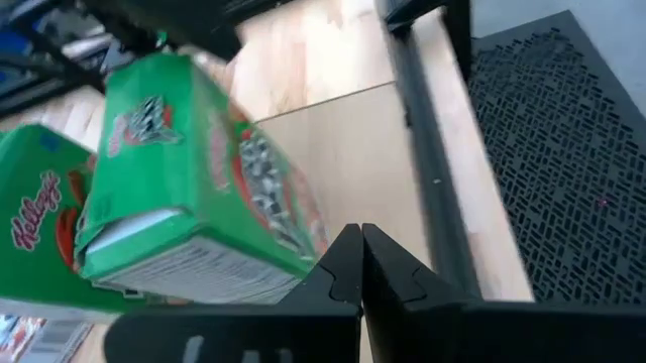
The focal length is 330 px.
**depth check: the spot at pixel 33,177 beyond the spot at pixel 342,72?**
no

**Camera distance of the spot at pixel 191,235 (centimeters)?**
8.7 centimetres

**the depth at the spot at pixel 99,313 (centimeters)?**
15.3 centimetres

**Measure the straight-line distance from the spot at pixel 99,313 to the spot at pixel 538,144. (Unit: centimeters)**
55.2 centimetres

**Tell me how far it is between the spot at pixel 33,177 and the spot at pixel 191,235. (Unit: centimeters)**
10.4 centimetres

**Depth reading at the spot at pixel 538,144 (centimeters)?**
48.5 centimetres

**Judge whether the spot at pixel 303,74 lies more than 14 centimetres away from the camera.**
yes

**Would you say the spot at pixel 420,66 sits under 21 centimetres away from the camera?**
no

